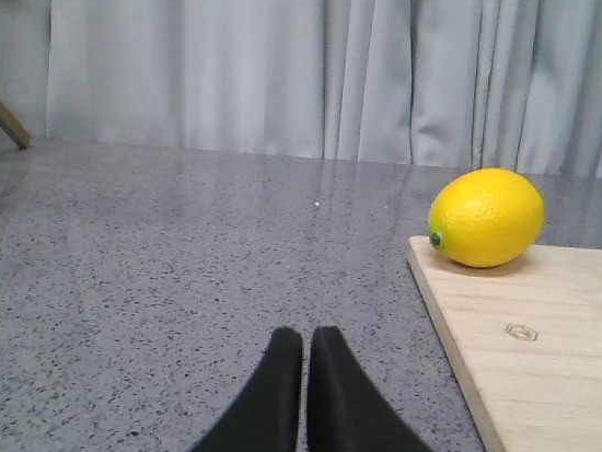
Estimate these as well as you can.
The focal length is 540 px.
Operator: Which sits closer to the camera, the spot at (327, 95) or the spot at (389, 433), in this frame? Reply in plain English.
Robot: The spot at (389, 433), I think.
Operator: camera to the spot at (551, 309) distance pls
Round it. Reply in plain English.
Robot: Somewhere near 33 centimeters.
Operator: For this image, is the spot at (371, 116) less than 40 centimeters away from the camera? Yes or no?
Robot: No
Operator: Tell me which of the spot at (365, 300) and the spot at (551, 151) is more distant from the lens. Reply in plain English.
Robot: The spot at (551, 151) is further away.
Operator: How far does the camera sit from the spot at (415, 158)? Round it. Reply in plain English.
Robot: I'd estimate 75 centimeters.
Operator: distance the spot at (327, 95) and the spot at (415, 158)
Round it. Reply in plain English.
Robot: About 15 centimeters apart.
